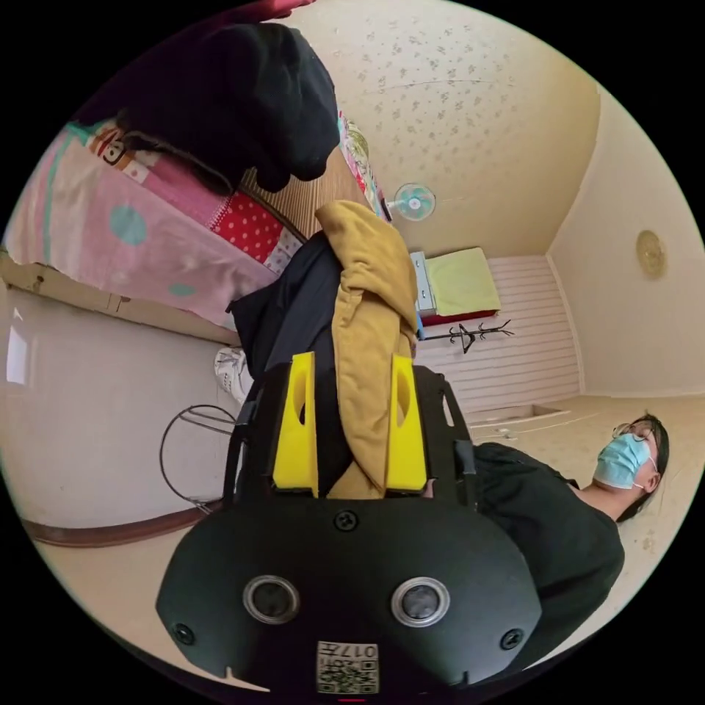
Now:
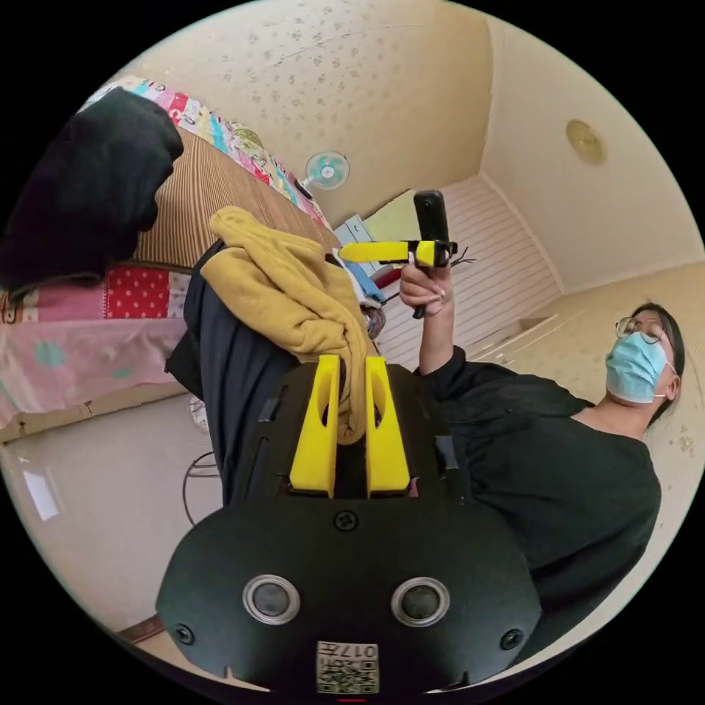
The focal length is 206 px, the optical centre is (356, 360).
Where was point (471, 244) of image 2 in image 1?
[515, 318]
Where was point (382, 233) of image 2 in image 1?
[437, 278]
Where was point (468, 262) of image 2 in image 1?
[506, 334]
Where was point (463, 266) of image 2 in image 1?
[500, 335]
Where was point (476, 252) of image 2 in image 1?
[516, 327]
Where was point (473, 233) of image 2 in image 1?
[520, 308]
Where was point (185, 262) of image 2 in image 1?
[298, 227]
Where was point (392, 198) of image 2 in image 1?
[459, 249]
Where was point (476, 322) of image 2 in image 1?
[493, 392]
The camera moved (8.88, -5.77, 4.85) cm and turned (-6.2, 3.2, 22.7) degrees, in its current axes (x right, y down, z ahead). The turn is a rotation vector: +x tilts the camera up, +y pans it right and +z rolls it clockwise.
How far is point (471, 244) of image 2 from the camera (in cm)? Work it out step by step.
In image 1: (515, 318)
Lens distortion: too large to triangulate
Estimated depth ≈ 289.2 cm
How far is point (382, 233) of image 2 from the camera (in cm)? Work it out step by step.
In image 1: (437, 278)
Lens distortion: too large to triangulate
Estimated depth ≈ 298.1 cm
